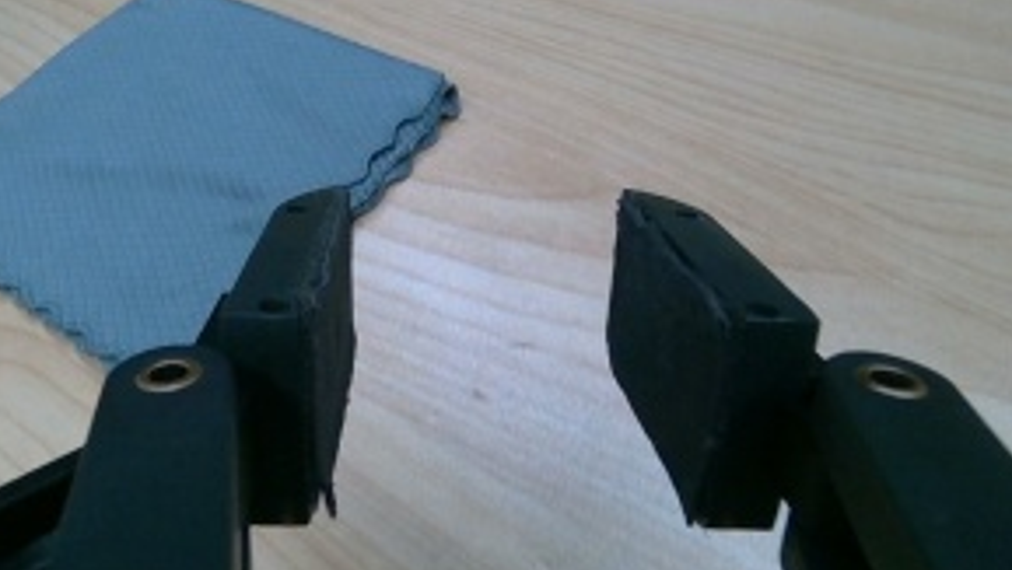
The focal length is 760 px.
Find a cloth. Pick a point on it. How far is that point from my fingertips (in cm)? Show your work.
Where the fingertips would meet: pixel (482, 271), depth ~ 11.2 cm
Cloth: pixel (208, 110), depth ~ 23.2 cm
Forward = object depth - fingertip depth = 23.2 - 11.2 = 12.0 cm
Right of the fingertips ~ -7.4 cm
Down from the fingertips ~ -4.2 cm
Straight-line distance = sqrt(forward**2 + right**2 + down**2) = sqrt(12.0**2 + (-7.4)**2 + (-4.2)**2) = 14.7 cm
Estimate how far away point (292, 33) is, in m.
0.25
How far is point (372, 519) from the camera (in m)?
0.15
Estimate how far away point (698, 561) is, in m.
0.14
